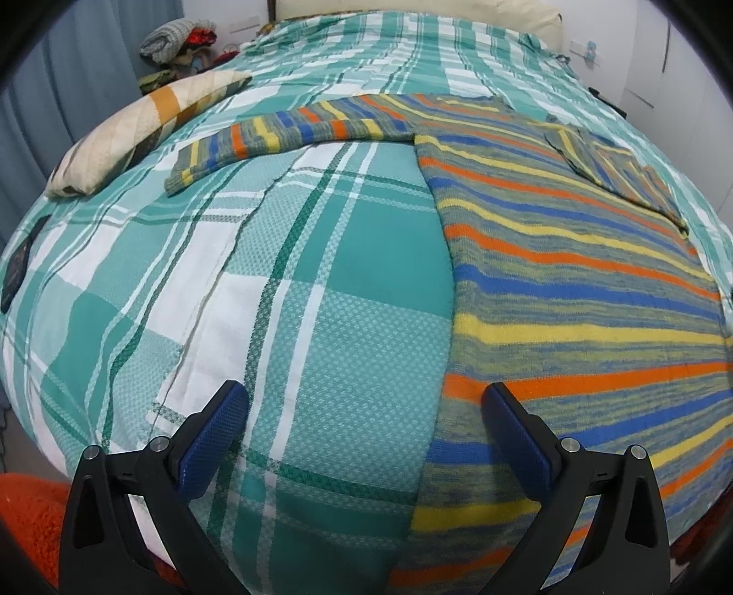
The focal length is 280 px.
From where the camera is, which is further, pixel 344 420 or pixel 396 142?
pixel 396 142

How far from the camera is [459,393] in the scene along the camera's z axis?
0.102 meters

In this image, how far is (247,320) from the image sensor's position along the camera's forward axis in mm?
118

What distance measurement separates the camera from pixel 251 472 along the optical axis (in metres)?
0.087

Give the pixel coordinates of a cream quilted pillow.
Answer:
(146,123)

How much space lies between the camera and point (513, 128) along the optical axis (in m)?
0.248

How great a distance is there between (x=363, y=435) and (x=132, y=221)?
0.811ft

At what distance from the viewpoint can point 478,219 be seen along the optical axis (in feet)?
0.505

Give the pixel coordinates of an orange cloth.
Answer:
(27, 517)

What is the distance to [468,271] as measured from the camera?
0.130 meters

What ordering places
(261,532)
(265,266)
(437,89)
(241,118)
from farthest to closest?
(437,89) → (241,118) → (265,266) → (261,532)

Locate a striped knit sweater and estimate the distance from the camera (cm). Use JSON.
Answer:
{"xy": [573, 274], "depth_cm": 13.5}

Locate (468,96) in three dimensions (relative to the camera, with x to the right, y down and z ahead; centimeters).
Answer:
(15.6, -30.3, 31.4)

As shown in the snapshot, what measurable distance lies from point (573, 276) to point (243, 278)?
0.185 meters

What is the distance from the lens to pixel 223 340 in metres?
0.114

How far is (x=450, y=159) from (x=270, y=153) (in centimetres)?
14.7

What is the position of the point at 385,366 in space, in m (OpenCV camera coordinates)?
(0.009, 0.025, 0.109)

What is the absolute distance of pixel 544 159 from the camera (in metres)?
0.210

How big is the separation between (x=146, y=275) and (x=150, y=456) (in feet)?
0.430

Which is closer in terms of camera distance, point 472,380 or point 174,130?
point 472,380
